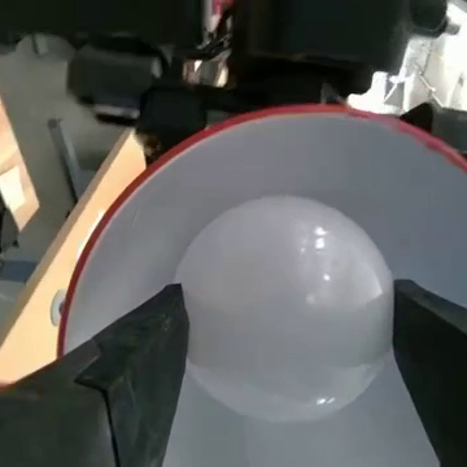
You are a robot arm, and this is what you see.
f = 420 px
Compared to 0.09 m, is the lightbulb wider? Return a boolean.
False

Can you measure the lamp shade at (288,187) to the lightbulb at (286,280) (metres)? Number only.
0.025

